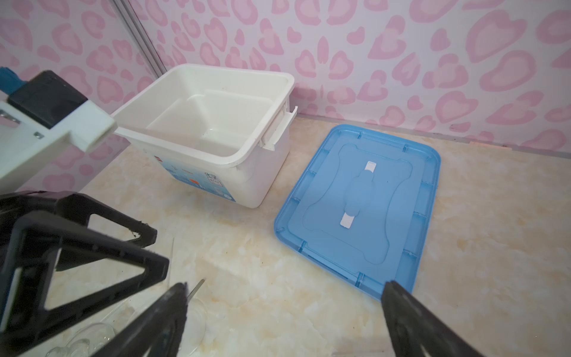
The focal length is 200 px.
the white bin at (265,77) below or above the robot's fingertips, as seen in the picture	Above.
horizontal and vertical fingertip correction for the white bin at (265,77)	3.2 centimeters to the left; 7.8 centimeters up.
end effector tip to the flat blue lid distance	34.8 centimeters.
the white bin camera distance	40.7 centimeters.
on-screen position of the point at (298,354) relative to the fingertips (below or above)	Below.
